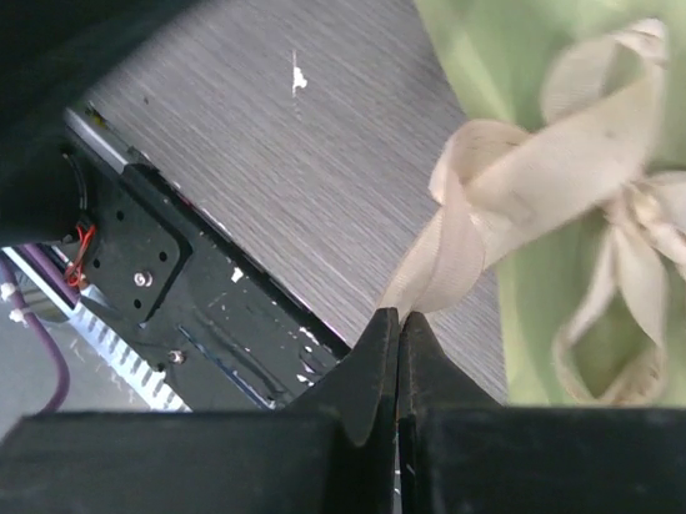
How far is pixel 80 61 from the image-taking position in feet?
0.311

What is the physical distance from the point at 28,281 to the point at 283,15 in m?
0.269

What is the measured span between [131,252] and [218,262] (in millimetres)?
61

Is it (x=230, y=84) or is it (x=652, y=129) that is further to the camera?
(x=230, y=84)

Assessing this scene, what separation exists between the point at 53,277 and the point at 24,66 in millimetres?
349

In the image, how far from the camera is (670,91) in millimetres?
142

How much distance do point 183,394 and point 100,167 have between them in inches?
6.05

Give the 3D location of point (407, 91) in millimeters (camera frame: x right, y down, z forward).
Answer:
(33, -82, 265)

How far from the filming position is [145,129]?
345mm

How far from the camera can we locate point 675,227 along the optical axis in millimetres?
143

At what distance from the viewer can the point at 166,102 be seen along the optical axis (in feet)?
1.097

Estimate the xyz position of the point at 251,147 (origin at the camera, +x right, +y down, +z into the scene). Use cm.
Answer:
(-5.0, -6.2, 31.3)

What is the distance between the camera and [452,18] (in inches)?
8.80

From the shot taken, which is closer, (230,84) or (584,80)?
(584,80)

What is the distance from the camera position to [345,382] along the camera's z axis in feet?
0.302

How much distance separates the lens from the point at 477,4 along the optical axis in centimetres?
21.6

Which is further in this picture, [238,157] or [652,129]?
[238,157]

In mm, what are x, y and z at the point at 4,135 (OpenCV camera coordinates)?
(-55, -20, 94)

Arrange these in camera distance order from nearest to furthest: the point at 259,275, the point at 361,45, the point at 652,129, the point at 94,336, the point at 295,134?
the point at 652,129, the point at 361,45, the point at 295,134, the point at 259,275, the point at 94,336

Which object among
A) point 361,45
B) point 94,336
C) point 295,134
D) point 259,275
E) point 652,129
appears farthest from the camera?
point 94,336

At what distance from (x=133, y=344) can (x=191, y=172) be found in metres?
0.126

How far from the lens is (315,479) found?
0.117ft

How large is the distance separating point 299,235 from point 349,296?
0.045 meters
